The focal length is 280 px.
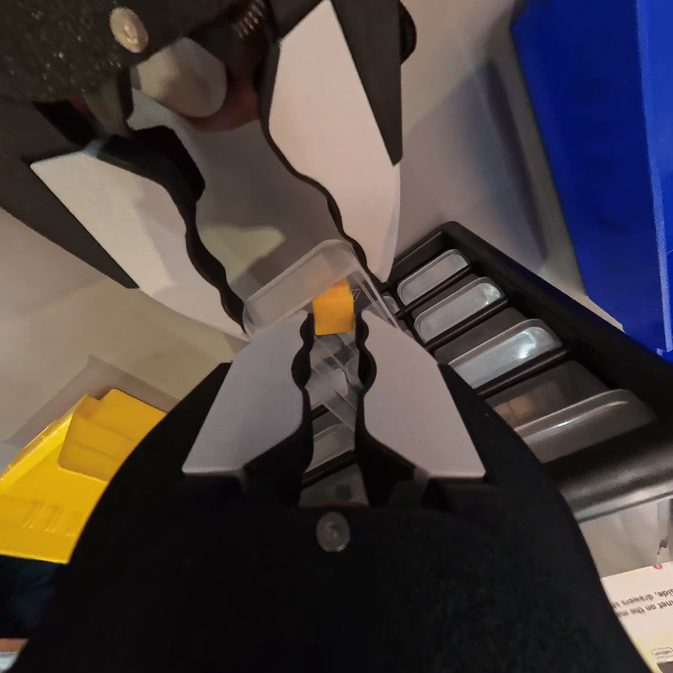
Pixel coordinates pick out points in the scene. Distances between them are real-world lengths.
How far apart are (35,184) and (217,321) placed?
62 millimetres

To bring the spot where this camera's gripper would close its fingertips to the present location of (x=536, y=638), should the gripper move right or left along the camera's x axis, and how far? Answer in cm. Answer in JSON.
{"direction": "right", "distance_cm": 2.8}

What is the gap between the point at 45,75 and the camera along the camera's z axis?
0.056 metres

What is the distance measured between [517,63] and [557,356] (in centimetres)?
19.9

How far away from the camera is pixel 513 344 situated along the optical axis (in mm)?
140

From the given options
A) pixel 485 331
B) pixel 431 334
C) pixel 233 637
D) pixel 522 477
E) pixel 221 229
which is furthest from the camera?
pixel 221 229

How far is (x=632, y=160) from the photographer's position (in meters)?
0.145

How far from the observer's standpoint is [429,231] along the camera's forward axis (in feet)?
0.823

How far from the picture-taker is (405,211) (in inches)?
9.40

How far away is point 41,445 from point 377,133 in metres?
0.424

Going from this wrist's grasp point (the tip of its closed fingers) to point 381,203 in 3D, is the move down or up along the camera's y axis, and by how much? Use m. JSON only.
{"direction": "up", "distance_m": 0.035}

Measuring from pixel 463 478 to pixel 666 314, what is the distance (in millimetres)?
250

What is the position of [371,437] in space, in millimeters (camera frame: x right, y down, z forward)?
(9, 25, 70)

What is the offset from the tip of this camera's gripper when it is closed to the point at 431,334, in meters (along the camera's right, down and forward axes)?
(0.064, 0.009, 0.044)

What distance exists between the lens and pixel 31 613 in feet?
3.515

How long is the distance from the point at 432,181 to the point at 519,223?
0.094 metres

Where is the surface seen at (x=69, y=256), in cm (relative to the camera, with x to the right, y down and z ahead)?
(-22.0, -6.6, 23.3)

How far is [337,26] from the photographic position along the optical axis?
0.063m

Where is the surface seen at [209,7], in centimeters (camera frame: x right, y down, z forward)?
(-2.4, -6.3, 5.4)

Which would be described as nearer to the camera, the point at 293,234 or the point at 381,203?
the point at 381,203

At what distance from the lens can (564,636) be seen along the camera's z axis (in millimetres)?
39

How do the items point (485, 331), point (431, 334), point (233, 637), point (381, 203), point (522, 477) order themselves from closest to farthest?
point (233, 637) → point (522, 477) → point (381, 203) → point (485, 331) → point (431, 334)

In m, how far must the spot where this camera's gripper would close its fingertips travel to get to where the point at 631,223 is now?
0.195

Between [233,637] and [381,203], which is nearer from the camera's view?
[233,637]

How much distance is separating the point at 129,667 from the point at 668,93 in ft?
1.250

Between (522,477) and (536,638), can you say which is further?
(522,477)

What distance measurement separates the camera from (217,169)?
0.678 ft
